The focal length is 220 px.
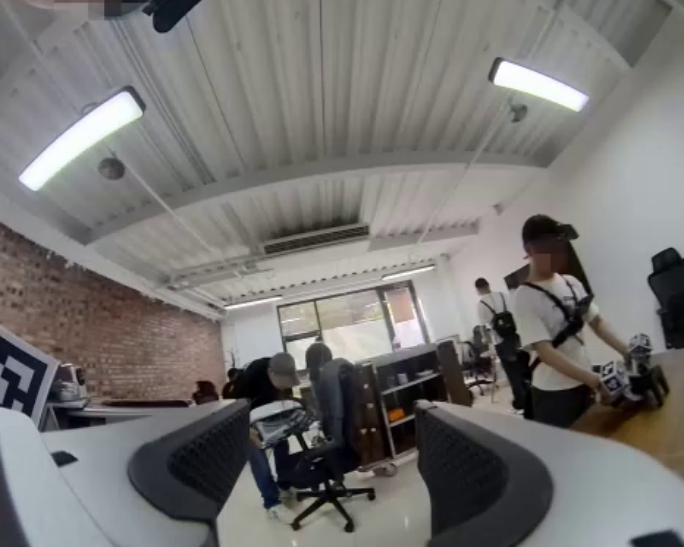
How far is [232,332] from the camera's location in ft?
15.656

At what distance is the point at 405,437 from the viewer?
69.97 inches

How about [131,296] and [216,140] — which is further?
[131,296]

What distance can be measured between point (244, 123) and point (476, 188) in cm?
310.6

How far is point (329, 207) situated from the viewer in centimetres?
279.0

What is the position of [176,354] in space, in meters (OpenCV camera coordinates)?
(-2.771, 1.321, 3.028)

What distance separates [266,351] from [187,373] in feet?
6.070

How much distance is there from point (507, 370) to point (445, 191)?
245.4 cm

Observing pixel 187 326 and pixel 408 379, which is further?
pixel 187 326

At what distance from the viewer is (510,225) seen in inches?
133.04

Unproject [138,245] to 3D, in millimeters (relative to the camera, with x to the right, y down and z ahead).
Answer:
(-2704, -424, 2320)

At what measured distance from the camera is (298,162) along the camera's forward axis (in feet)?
6.635

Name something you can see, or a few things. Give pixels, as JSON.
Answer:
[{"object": "wall", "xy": [49, 307]}]

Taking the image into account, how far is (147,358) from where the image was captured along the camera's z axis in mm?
2336

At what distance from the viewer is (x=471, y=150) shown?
7.447 feet

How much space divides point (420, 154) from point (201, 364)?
4955 millimetres

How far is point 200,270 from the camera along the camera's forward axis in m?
3.191

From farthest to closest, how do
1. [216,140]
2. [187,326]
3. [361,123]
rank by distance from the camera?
1. [187,326]
2. [361,123]
3. [216,140]
